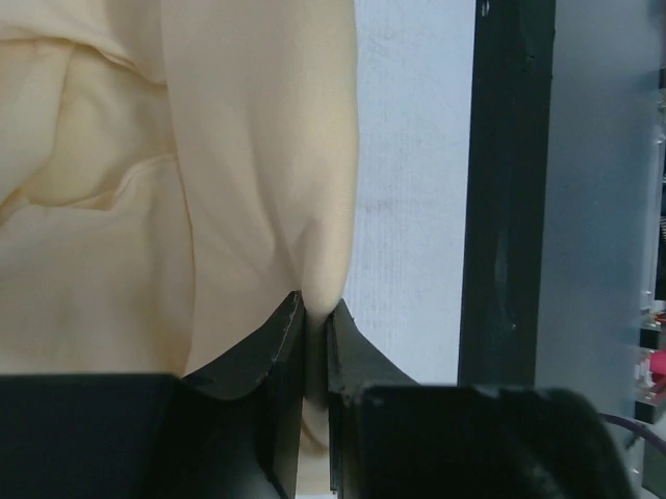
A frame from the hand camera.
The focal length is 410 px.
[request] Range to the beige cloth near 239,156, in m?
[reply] Approximately 0.14 m.
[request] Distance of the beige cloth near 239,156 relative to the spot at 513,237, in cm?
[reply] I'd say 30 cm.
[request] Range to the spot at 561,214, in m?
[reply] About 0.43 m.
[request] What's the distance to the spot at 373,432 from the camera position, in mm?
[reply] About 31 mm from the camera.
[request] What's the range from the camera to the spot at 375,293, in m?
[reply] That's 0.26 m.
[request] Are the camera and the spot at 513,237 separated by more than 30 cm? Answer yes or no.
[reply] Yes.
